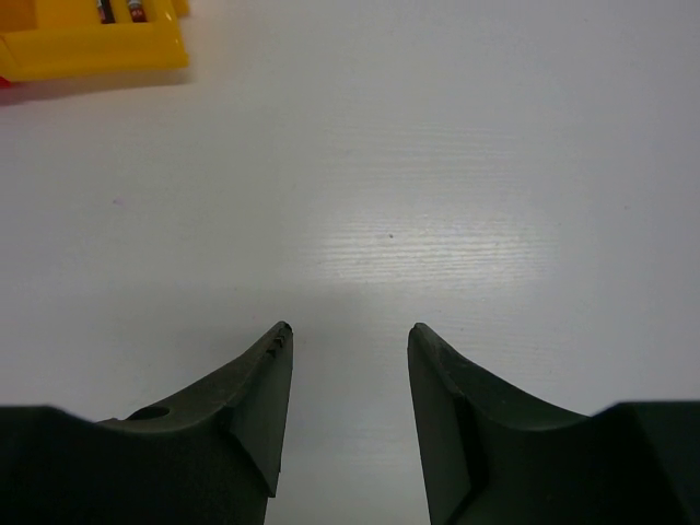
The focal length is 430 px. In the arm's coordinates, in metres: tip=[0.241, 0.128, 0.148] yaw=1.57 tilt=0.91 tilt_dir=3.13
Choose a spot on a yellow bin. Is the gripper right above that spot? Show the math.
Yellow bin: pixel (51, 38)
Where the gripper would land: (348, 314)
Error right in the picture ~ -0.182 m
Error up in the picture ~ 0.174 m
Picture right, in the arm's axes = (cos(yaw), sin(yaw)) = (cos(1.57), sin(1.57)) = (0.001, 1.000)
Picture up, in the arm's axes = (-sin(yaw), cos(yaw)) = (-1.000, 0.001)
Move = error right * picture right + error up * picture up = -0.182 * (0.001, 1.000) + 0.174 * (-1.000, 0.001) = (-0.174, -0.182) m
Target = tip + move = (0.241, 0.128) + (-0.174, -0.182) = (0.067, -0.054) m
Distance to move = sqrt((-0.174)**2 + (-0.182)**2) = 0.252 m
Lined up (within 0.02 m)? 0.252 >= 0.02, so no
